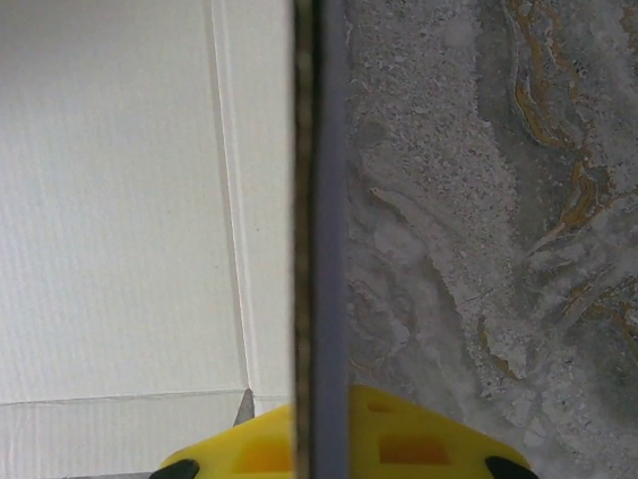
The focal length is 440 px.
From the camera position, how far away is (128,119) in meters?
0.190

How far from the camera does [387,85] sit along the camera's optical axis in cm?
18.6

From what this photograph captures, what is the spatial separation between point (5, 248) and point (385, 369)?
18.3 centimetres

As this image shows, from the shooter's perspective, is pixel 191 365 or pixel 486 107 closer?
pixel 486 107

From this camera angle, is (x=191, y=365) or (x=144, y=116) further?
(x=191, y=365)

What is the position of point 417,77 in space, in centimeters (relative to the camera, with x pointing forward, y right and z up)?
(18.5, 4.2, 6.8)

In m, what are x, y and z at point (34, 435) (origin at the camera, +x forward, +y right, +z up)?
(0.222, -0.141, -0.097)

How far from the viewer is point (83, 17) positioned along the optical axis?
182mm

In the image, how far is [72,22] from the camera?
18.2cm

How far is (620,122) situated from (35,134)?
0.254 metres

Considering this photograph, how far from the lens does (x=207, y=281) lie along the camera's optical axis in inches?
8.05

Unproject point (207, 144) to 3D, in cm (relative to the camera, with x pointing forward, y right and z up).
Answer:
(19.2, -4.8, 4.1)

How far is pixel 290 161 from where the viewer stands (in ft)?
0.629

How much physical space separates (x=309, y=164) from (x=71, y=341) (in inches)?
5.49

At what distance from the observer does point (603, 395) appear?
0.215 m

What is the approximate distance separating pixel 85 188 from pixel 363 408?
0.169m

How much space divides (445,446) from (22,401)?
228 millimetres

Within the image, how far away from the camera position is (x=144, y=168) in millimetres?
194

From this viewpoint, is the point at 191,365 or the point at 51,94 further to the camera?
the point at 191,365

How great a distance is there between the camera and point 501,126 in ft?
0.620
